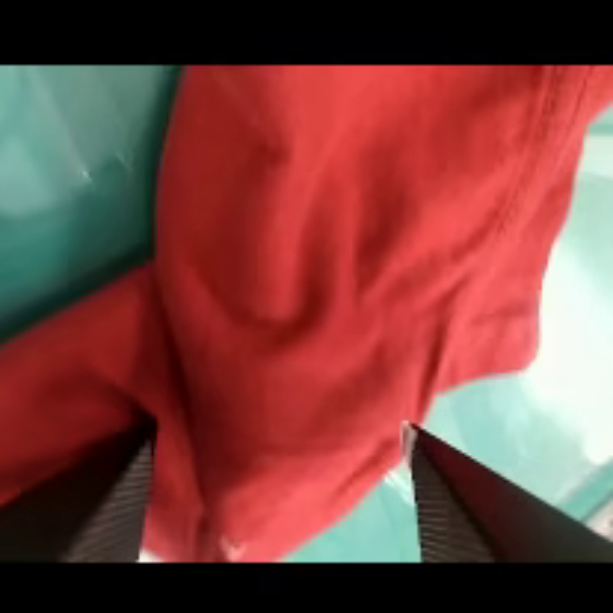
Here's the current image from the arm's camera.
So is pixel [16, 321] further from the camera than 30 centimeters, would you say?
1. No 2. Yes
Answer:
1
